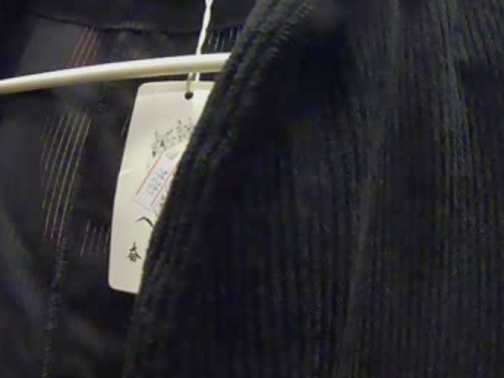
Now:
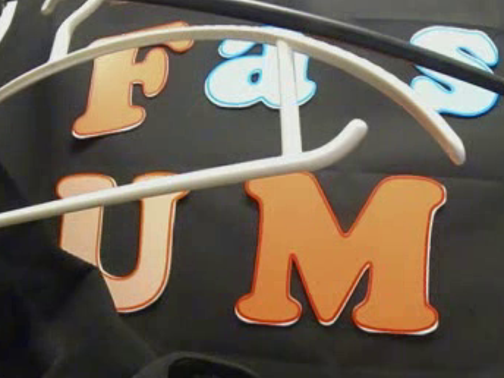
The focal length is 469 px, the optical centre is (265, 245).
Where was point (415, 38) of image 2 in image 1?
hidden
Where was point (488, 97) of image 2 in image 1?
hidden
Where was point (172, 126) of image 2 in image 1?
hidden
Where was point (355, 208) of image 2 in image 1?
hidden
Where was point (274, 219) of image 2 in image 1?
hidden
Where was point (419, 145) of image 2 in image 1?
hidden
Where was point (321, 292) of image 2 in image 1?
hidden
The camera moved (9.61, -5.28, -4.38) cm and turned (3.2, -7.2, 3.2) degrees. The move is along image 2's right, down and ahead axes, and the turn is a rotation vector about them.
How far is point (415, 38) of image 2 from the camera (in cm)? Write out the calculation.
Same point in image 1: hidden, so can't triangulate
Estimated depth ≈ 89.1 cm
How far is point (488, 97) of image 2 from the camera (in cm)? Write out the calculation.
Same point in image 1: hidden, so can't triangulate
Estimated depth ≈ 84.2 cm
